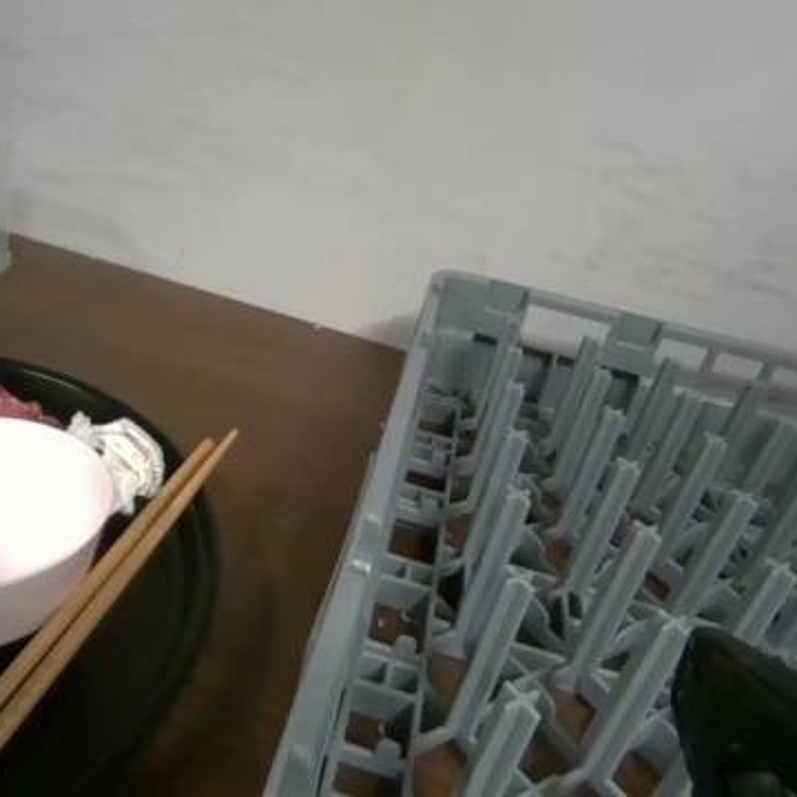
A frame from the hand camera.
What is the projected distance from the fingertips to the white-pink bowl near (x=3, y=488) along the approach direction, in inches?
About 9.1 in.
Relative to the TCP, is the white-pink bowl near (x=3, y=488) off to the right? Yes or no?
No.
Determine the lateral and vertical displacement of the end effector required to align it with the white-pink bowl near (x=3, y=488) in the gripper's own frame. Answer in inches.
Left: 6.2 in / down: 4.6 in.
